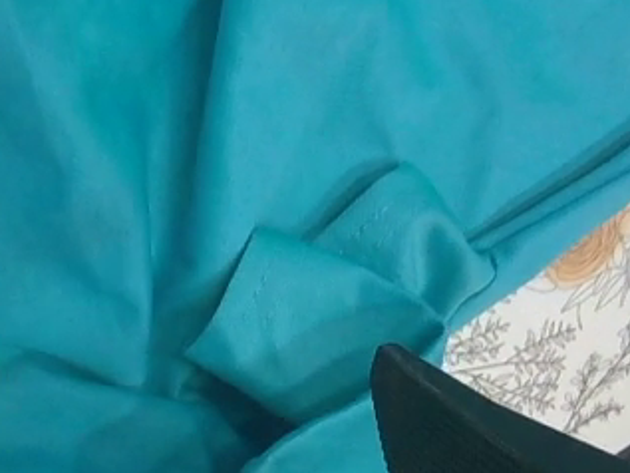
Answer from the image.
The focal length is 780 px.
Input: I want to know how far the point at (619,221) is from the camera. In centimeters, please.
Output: 32.0
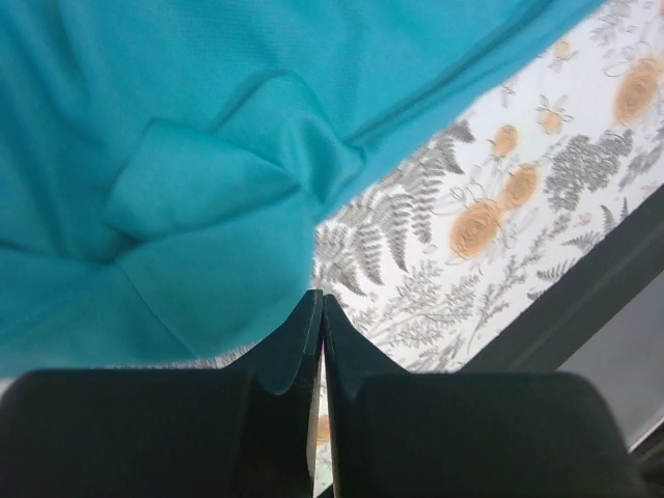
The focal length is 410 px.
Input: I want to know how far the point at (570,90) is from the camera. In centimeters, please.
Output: 24.5
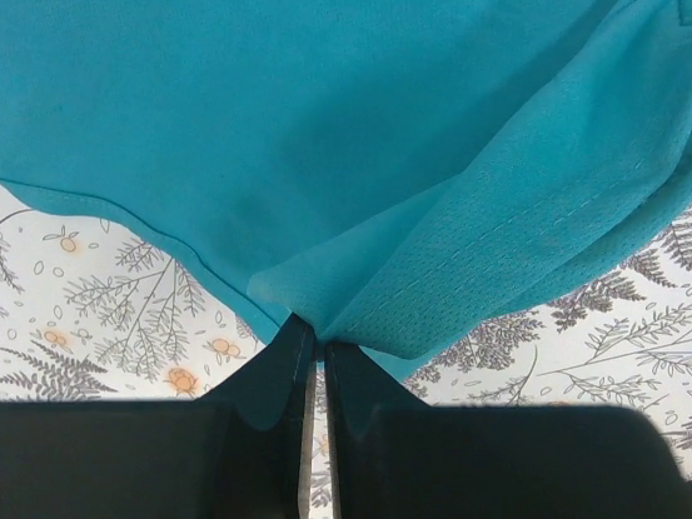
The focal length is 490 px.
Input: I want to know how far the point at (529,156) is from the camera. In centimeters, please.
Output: 14.1
